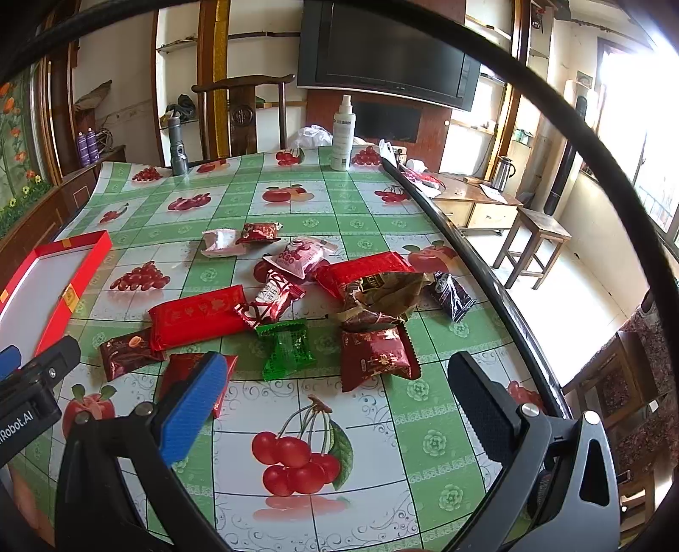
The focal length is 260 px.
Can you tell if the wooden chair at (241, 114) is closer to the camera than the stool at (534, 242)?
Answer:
Yes
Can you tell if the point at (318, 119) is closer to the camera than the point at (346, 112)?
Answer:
No
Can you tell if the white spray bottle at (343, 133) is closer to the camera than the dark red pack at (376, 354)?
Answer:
No
